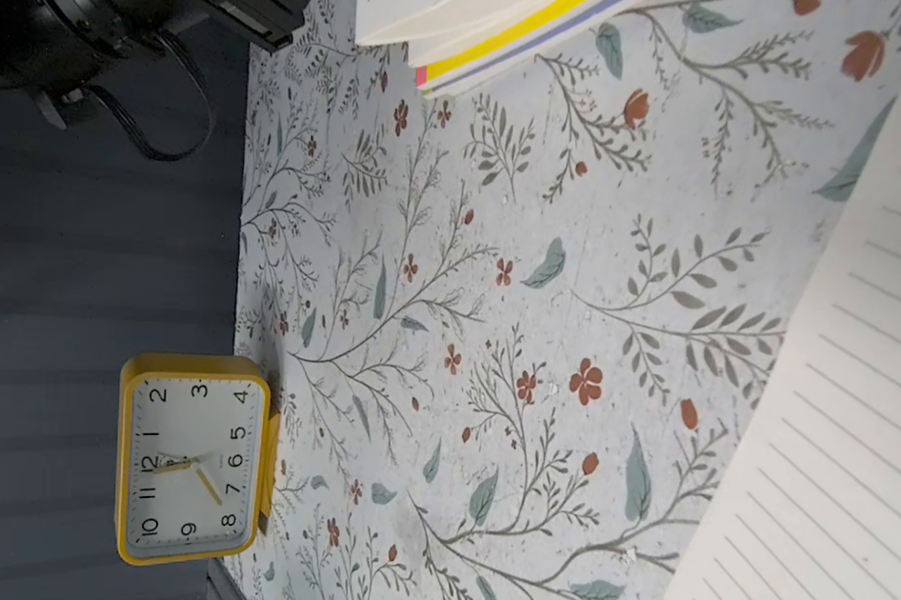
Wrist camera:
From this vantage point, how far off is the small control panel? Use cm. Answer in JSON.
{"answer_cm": null}
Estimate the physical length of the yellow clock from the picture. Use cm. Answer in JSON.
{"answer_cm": 15.3}
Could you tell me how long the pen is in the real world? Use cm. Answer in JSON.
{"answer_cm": null}
